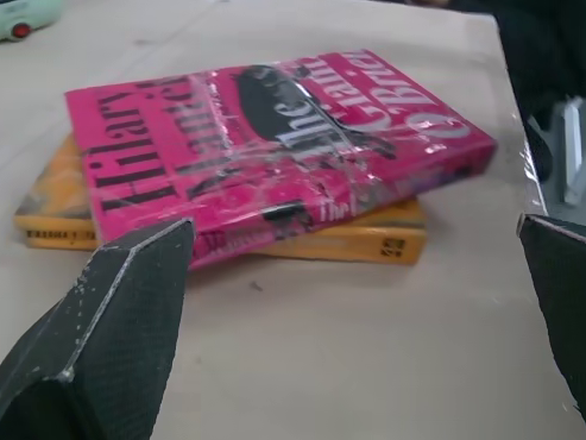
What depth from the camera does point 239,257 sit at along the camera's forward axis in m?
0.275

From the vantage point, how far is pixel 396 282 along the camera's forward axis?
265mm

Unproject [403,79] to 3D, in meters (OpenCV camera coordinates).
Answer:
(0.081, -0.104, 0.341)

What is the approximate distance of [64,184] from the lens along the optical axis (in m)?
0.274

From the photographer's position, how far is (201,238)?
0.219 meters

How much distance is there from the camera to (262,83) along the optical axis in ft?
1.070

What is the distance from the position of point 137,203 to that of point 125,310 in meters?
0.168

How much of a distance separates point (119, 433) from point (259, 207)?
166mm

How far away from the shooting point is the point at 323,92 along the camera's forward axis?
32.1 cm

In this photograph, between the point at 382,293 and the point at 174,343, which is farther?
the point at 382,293

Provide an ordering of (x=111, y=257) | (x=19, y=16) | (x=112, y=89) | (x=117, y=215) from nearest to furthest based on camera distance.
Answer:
(x=111, y=257)
(x=117, y=215)
(x=112, y=89)
(x=19, y=16)

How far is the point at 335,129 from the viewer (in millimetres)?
282

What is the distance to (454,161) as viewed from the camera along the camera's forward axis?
0.268 metres

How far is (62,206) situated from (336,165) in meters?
0.153

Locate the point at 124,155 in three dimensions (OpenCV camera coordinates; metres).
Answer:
(-0.090, -0.035, 0.256)

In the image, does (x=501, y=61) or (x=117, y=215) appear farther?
(x=501, y=61)

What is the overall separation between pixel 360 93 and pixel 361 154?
76 mm
